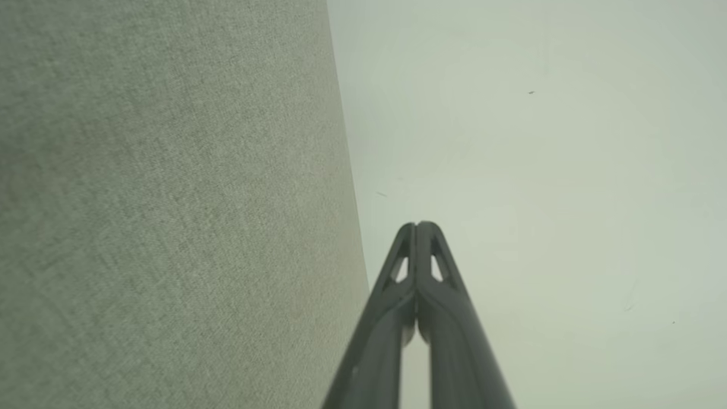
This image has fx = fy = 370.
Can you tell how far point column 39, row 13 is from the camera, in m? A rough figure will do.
0.13 meters
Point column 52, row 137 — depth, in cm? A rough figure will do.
14 centimeters
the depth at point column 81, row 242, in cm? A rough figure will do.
14 centimeters
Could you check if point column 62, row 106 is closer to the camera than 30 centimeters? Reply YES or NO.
YES
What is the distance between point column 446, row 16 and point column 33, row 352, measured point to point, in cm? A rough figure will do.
47 centimeters
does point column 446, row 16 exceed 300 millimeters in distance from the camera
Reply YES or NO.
YES
